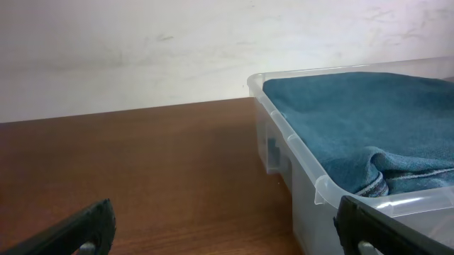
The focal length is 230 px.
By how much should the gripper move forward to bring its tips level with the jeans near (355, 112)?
0.192 metres.
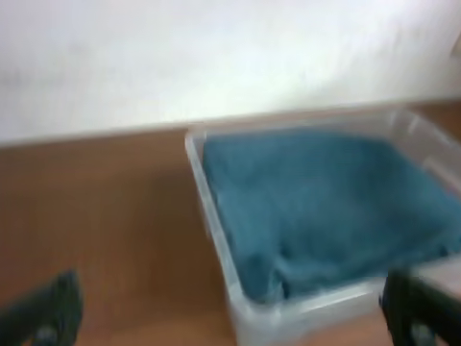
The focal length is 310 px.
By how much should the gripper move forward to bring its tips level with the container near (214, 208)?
0.211 metres.
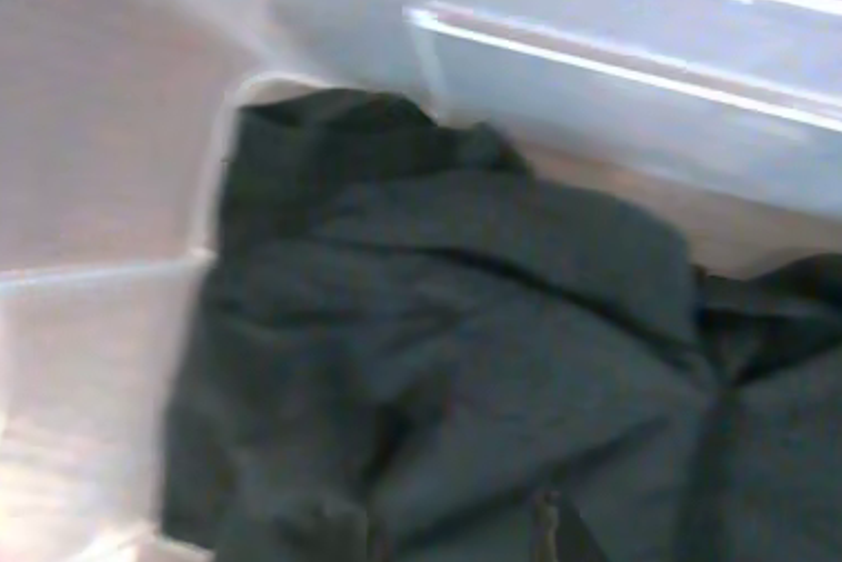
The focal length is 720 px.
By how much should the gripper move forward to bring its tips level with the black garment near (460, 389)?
0.087 metres.
